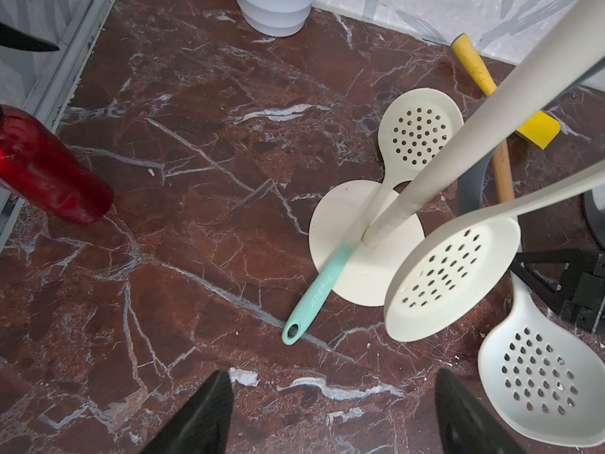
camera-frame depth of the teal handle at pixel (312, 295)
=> 28.9 centimeters
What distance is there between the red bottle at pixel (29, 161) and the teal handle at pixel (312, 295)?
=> 23.5 centimeters
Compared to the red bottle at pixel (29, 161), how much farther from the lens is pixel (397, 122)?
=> 13.5 centimeters
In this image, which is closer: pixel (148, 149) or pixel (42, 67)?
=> pixel (148, 149)
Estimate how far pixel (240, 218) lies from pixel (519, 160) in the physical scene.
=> 40.1 centimeters
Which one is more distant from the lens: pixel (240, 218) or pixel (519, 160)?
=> pixel (519, 160)
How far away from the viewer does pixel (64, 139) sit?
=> 32.4 centimeters
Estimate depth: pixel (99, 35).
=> 36.5 centimeters
